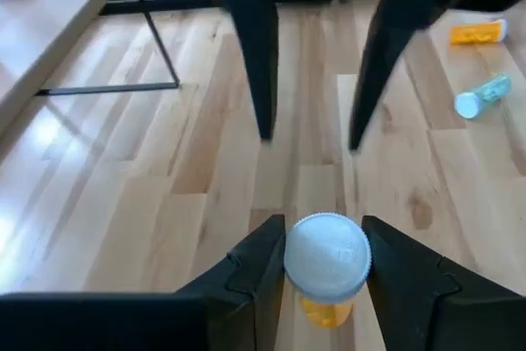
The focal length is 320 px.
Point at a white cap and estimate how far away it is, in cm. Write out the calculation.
Pixel: (327, 251)
Opposite edges: (327, 213), (327, 303)
Size in pixels = 303 - 213 = 90 px
Real size ≈ 2.6 cm
Distance from the camera = focal length * real size / size in pixels = 320 * 2.6 / 90 = 9.2 cm
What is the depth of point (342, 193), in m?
0.296
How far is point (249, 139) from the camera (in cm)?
34.7
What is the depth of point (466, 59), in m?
0.399
